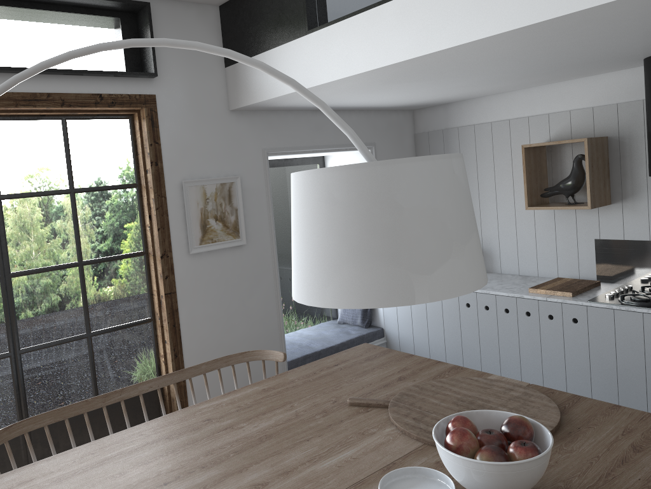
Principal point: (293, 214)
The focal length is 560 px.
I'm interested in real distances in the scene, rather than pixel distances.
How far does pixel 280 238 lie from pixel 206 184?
4.22 feet

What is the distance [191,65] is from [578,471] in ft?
9.93

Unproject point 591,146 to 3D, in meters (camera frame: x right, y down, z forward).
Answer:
(1.90, -0.43, 3.58)

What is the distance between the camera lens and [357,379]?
249 cm

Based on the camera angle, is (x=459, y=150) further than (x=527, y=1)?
Yes

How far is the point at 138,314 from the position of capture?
356 cm

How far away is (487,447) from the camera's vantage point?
1.48m

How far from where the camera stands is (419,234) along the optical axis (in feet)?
3.65

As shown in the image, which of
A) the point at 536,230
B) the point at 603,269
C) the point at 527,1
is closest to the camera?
the point at 527,1

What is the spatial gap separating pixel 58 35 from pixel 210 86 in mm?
954

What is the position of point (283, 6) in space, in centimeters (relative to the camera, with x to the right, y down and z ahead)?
(-6, -119, 323)

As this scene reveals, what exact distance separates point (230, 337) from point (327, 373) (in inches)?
52.9

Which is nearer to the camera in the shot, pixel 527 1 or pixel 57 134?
pixel 527 1

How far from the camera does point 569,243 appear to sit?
400cm

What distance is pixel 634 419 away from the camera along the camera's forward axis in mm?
1893

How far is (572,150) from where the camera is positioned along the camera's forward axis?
154 inches

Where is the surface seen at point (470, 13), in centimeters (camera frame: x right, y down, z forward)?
(72, -82, 230)

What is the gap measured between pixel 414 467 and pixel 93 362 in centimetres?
233

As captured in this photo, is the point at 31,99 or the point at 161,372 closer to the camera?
the point at 31,99

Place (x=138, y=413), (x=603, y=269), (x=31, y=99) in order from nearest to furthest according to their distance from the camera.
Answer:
(x=31, y=99) < (x=138, y=413) < (x=603, y=269)

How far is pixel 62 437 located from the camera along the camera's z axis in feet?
10.7

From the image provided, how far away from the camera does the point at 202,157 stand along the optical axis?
3.68 metres

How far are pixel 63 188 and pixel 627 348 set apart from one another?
3.39 meters
